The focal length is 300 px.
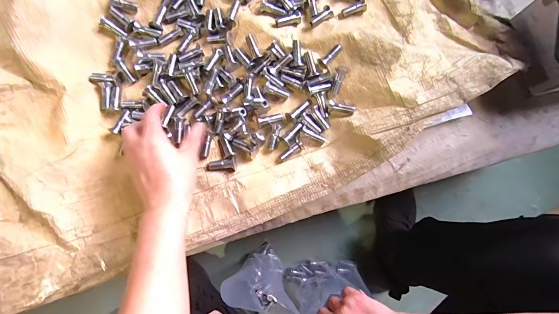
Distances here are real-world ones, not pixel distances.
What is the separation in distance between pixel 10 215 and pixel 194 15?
340 millimetres

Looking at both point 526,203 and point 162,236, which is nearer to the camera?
point 162,236

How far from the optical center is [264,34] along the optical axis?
1.377 ft

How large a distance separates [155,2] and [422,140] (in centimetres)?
43.3

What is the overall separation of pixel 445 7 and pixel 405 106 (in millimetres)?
199

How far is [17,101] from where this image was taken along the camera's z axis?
0.374 metres

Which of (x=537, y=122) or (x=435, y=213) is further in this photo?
(x=435, y=213)

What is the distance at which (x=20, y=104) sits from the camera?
0.373 metres

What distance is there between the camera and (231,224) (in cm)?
37.9

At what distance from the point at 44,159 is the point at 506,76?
1.912ft

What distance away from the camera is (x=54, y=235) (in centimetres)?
35.0

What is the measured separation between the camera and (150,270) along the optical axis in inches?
10.54

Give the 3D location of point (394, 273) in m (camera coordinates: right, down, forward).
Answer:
(0.231, 0.236, 0.607)

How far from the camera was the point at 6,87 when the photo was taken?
1.211 feet

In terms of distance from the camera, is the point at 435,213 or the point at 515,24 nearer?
the point at 515,24

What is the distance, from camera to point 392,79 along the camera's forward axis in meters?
0.389

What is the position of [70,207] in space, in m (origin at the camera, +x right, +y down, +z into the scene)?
(-0.252, 0.060, 0.363)

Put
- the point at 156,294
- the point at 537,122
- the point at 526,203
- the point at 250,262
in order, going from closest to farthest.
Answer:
the point at 156,294, the point at 537,122, the point at 250,262, the point at 526,203

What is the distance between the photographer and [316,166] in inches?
15.75

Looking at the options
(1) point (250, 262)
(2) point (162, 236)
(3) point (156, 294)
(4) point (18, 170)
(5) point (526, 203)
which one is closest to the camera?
(3) point (156, 294)

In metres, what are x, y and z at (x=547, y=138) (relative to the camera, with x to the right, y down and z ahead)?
(0.402, -0.027, 0.450)

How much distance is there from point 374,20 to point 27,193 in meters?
0.506

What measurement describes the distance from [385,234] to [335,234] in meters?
0.111
